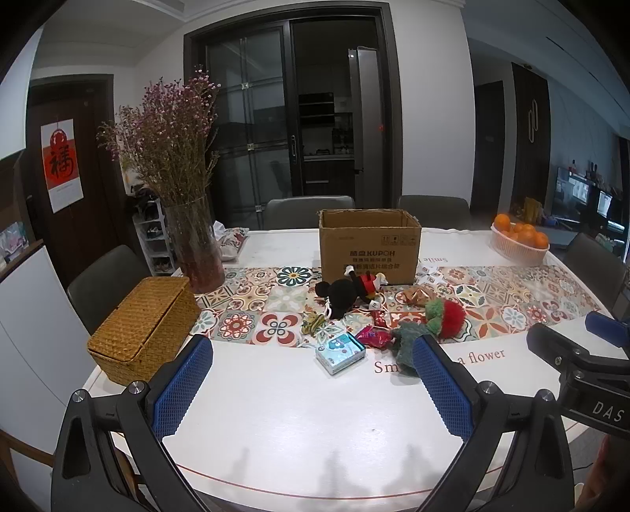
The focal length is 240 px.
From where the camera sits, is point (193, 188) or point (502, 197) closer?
point (193, 188)

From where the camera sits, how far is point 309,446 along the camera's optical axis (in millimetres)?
268

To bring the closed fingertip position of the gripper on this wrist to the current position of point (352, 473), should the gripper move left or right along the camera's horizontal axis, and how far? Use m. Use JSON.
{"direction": "right", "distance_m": 0.053}

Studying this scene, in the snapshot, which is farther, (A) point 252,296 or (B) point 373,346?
(A) point 252,296

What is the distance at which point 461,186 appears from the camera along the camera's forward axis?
150.5 centimetres

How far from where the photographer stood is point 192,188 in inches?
19.16

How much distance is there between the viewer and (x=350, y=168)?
10.888 feet

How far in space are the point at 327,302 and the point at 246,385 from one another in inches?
9.58

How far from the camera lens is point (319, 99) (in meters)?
3.02

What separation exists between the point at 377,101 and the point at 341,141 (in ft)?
6.91

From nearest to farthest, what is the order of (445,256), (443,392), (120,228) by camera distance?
1. (443,392)
2. (445,256)
3. (120,228)

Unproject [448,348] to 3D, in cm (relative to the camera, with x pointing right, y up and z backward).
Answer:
(25.8, -15.3, -38.9)

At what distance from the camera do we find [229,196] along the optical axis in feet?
6.15

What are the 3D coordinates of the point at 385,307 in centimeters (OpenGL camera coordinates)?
(16.3, -8.7, -51.4)

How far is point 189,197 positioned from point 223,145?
57.71 inches

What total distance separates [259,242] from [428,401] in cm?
73.1

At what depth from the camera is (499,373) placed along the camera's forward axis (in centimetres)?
31.1

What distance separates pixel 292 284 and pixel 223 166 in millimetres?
1561

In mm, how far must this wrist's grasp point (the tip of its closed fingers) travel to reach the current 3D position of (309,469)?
252

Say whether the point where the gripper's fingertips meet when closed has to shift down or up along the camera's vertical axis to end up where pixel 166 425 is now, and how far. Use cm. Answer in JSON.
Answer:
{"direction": "down", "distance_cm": 2.2}

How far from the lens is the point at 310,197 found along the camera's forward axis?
95.3 cm

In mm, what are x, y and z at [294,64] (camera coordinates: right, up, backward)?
(-125, 1457, -1283)

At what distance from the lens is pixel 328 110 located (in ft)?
10.25

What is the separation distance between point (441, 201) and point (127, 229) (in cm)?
219.6

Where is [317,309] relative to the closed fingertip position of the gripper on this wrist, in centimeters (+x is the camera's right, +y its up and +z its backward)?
(1.1, -5.7, -39.7)

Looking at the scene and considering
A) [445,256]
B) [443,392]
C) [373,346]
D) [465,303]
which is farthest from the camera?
[445,256]

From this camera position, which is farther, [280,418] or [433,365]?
[280,418]
